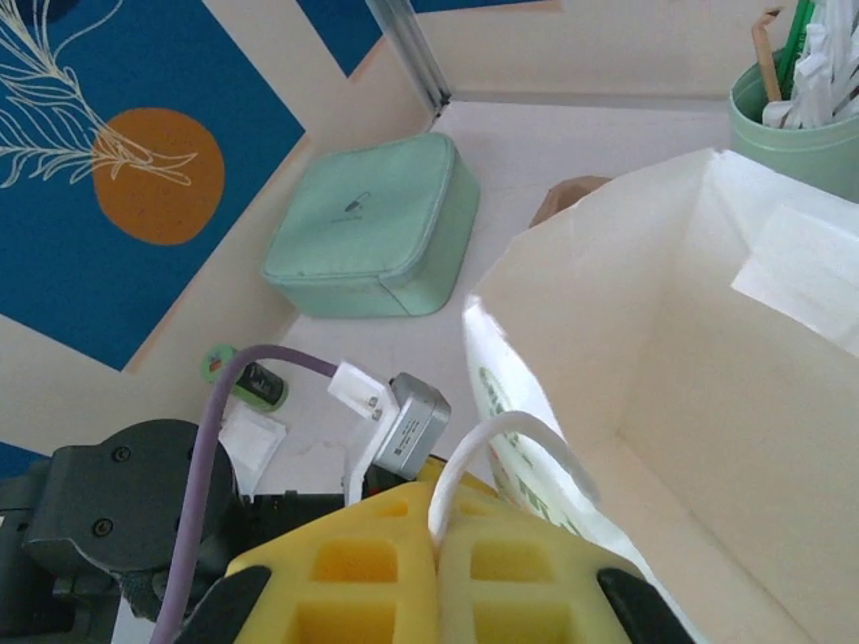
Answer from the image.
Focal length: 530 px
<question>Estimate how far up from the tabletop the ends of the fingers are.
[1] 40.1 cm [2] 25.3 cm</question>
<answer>1</answer>
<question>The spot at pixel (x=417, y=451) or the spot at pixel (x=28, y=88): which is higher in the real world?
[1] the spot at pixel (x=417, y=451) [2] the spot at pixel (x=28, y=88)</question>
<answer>2</answer>
